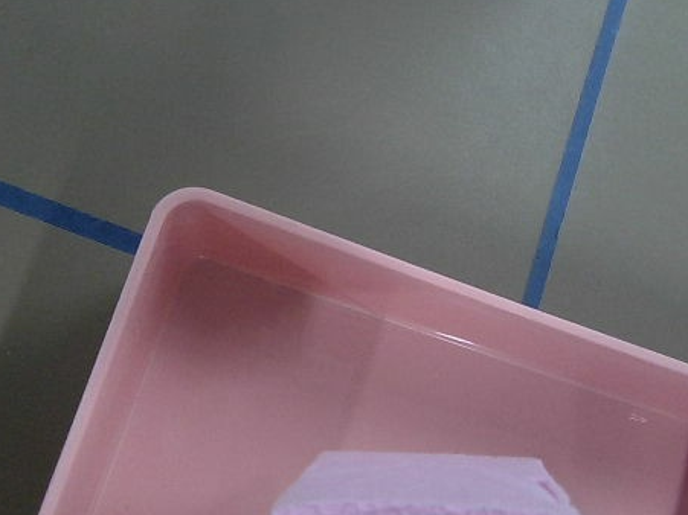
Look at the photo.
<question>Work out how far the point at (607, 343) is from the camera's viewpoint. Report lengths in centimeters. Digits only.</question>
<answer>25.6</answer>
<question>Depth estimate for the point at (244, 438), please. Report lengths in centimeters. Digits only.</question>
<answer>32.3</answer>
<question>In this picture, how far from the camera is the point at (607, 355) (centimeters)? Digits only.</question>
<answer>27.0</answer>
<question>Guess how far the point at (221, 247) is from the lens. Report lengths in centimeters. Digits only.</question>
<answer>29.5</answer>
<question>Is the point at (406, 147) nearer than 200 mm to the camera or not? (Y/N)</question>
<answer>N</answer>
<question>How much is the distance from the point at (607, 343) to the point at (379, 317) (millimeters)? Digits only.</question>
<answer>115</answer>
